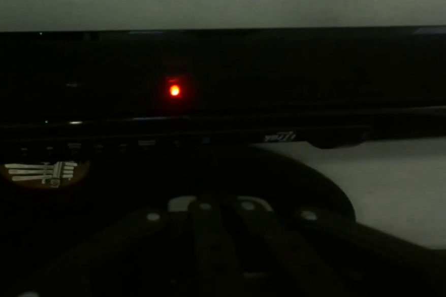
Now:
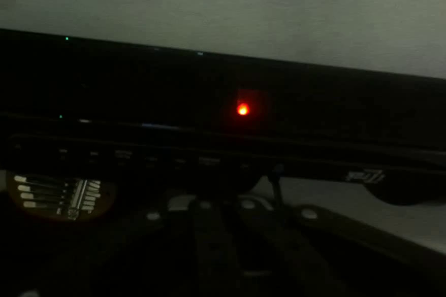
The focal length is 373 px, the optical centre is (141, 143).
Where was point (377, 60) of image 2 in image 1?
[310, 7]
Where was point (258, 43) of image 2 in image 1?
[197, 4]
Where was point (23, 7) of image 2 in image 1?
out of view
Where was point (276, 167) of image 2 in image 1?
[203, 140]
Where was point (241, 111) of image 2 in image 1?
[173, 92]
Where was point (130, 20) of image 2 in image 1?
out of view
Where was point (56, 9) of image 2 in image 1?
out of view
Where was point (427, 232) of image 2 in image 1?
[362, 149]
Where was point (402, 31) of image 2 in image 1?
out of view
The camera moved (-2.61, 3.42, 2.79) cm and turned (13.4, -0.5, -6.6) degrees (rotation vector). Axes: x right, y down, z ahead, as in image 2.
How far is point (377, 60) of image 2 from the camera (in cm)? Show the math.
In image 1: (310, 7)
Lens distortion: small
With the camera's turn undone = (310, 7) rotated by (-13.4, 0.5, 6.6) degrees = (315, 118)
Disparity in x = 315 - 377 = -62 px
Pixels from centre = 315 - 141 = 174 px
Depth = (focal length * move right - pixels from centre * move ahead) / disparity = (373 * (-2.61) - 174 * 2.79) / (-62) = (-973.53 - 485.46) / (-62) = -1458.99 / (-62) = 23.5 cm
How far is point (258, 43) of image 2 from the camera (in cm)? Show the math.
In image 1: (197, 4)
Lens distortion: small
With the camera's turn undone = (197, 4) rotated by (-13.4, 0.5, 6.6) degrees = (207, 104)
Disparity in y = 104 - 43 = 61 px
Pixels from centre = 104 - 143 = -39 px
Depth = (focal length * move down - pixels from centre * move ahead) / disparity = (373 * 3.42 - (-39) * 2.79) / 61 = (1275.66 - (-108.81)) / 61 = 1384.47 / 61 = 22.7 cm
